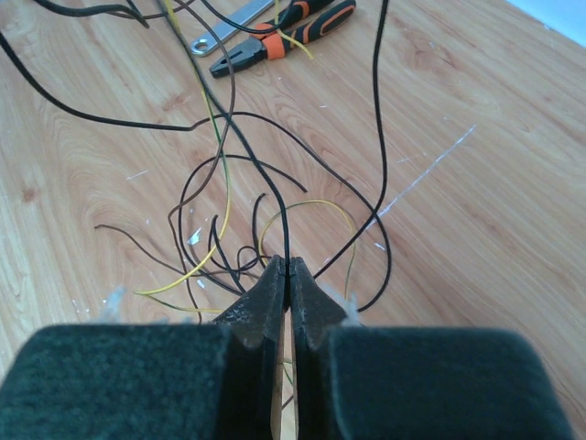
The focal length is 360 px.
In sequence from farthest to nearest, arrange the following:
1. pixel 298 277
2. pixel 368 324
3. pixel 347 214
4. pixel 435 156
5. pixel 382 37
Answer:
pixel 382 37 > pixel 435 156 > pixel 347 214 > pixel 368 324 > pixel 298 277

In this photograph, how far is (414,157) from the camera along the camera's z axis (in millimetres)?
343

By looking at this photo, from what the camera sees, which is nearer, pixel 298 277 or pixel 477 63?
pixel 298 277

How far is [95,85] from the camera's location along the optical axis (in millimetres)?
406

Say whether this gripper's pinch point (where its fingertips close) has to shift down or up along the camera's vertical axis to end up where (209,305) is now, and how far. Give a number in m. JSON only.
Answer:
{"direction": "down", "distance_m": 0.051}

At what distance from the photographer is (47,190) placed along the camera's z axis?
0.341m

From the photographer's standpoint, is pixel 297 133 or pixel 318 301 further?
pixel 297 133

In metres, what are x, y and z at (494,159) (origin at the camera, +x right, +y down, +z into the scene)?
(0.196, -0.056, 0.338)

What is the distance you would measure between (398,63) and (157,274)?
0.341 metres

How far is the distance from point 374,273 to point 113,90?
0.348 meters

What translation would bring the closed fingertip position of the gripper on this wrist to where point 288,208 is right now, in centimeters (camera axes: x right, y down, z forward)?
(0.5, -2.8, 17.3)

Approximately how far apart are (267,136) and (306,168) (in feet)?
0.182

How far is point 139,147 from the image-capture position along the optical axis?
0.362m

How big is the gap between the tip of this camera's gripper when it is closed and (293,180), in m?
0.194

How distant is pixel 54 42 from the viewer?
444 mm

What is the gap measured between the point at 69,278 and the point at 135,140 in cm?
14.9

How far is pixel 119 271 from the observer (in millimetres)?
300

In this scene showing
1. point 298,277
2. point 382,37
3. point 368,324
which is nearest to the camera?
point 298,277

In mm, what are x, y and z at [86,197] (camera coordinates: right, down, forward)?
(-194, -19, 336)

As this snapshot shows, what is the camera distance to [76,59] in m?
0.429

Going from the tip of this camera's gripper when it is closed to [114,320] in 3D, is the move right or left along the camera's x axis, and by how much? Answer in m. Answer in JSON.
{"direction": "left", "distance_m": 0.133}

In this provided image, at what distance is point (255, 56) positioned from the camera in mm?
399

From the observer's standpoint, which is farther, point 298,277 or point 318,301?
point 298,277

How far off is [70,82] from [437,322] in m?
0.458

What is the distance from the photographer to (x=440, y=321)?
272 millimetres

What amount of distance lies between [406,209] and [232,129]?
0.622 ft

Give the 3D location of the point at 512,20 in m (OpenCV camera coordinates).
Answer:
(0.271, -0.240, 0.430)
